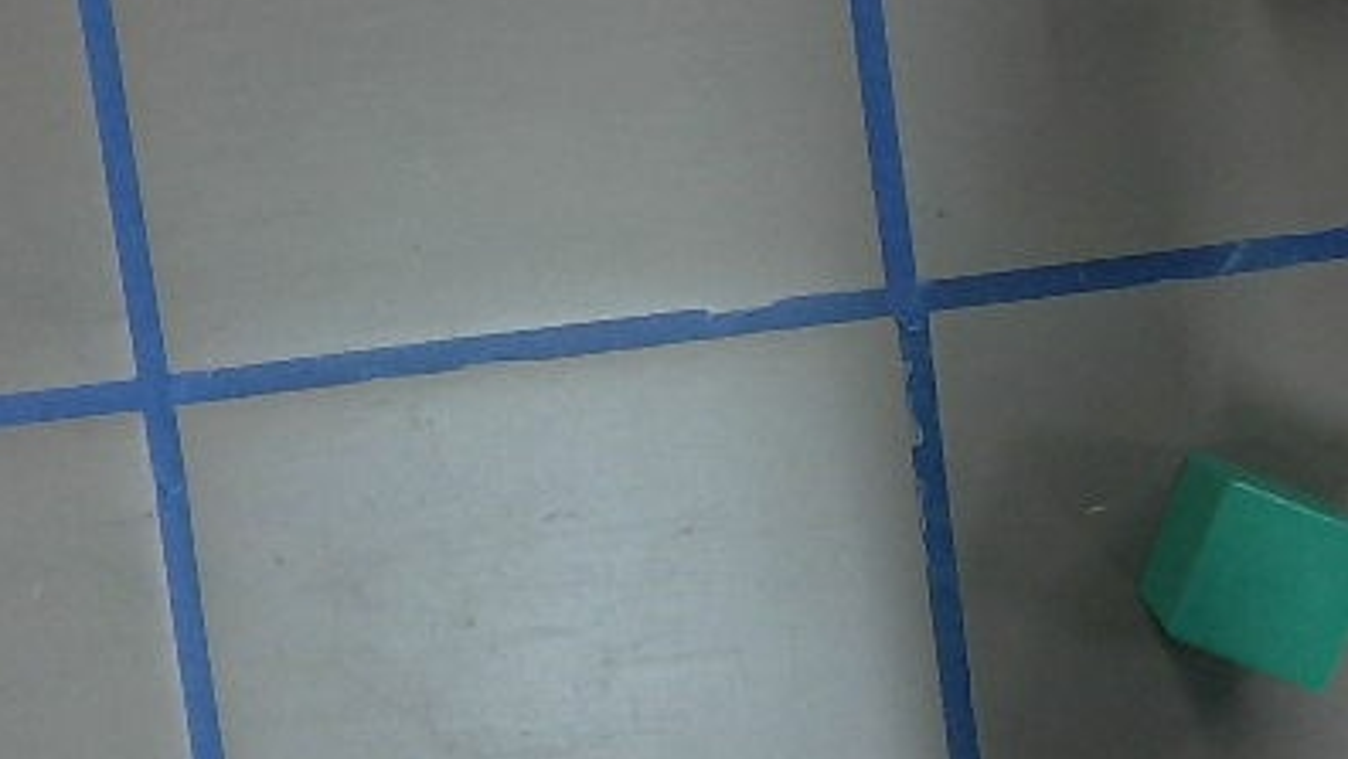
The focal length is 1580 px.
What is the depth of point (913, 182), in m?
0.498
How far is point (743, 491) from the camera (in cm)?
50.3
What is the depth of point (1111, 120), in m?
0.497
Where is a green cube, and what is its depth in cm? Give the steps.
Position in the image: (1261, 576)
Opposite edges: (1222, 662), (1292, 488)
Span in pixels = sqrt((1292 - 1222)**2 + (662 - 488)**2) = 188 px
True span ~ 5.4 cm
Depth = focal length * true span / span in pixels = 1580 * 5.4 / 188 = 45.4 cm
